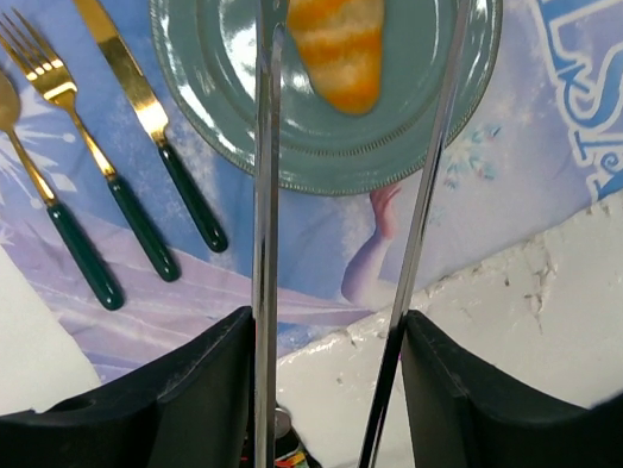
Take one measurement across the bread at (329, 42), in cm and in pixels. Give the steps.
True size ≈ 5.2 cm
Edge pixels: (296, 42), (381, 42)
Size in pixels = 381 − 296 = 85 px
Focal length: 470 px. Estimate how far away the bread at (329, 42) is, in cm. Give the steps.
Distance = focal length × true size ÷ size in pixels = 470 × 5.2 ÷ 85 = 28.8 cm
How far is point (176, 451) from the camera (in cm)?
8.0
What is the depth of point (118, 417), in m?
0.06
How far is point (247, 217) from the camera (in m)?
0.34
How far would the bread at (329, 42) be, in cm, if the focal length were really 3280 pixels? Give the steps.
Distance = focal length × true size ÷ size in pixels = 3280 × 5.2 ÷ 85 = 200.7 cm
